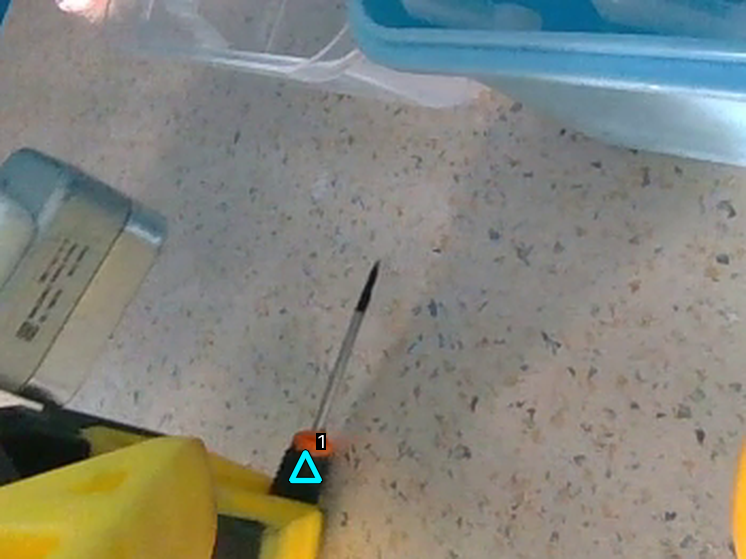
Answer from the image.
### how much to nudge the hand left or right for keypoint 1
Left 0.043 m

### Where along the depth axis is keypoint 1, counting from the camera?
Around 0.223 m

